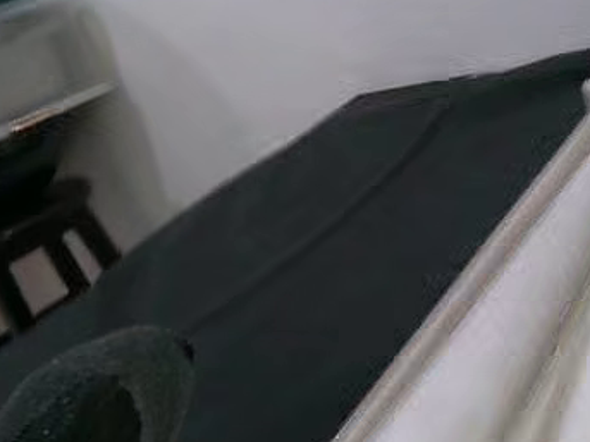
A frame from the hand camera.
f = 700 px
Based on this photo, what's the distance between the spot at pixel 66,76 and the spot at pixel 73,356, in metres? 0.906 metres
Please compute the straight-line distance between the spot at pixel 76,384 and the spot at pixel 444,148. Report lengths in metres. 0.459 metres
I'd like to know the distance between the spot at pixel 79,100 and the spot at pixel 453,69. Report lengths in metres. 0.468 metres
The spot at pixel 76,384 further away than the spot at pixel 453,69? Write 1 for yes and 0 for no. 0
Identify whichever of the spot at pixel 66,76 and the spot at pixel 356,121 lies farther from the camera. the spot at pixel 66,76
